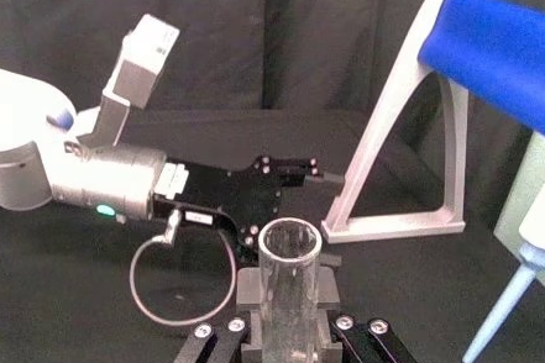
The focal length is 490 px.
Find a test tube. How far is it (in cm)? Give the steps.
Pixel: (289, 241)
Edge pixels: (261, 299), (316, 299)
Apparent size = 316 − 261 = 55 px
Real size ≈ 1.5 cm
Depth = focal length × real size / apparent size = 490 × 1.5 / 55 = 13.4 cm
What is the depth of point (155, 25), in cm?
29.2
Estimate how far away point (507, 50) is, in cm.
35.0
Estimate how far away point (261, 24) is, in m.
0.777
